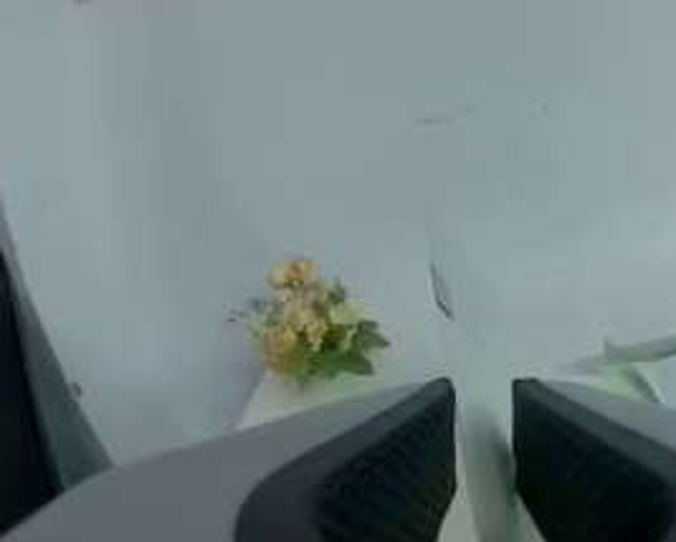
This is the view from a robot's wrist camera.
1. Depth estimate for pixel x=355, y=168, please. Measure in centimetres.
56.5 cm.
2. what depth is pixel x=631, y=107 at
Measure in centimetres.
43.9 cm.
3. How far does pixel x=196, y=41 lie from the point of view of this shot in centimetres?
53.3 cm.
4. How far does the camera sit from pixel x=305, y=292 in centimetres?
53.3 cm.
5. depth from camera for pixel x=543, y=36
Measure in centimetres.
43.1 cm.
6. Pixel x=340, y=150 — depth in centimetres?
55.8 cm.
